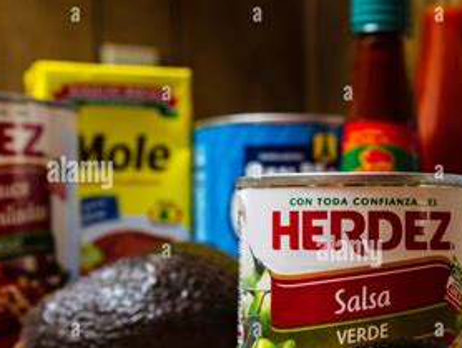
(1) depth check: the herdez salsa can at (x=354, y=313) vs the blue can at (x=253, y=160), which is farther
Solution: the blue can
(2) Estimate the real-world distance between the avocado at (x=137, y=327) and the blue can at (x=253, y=160).
Solution: 162mm
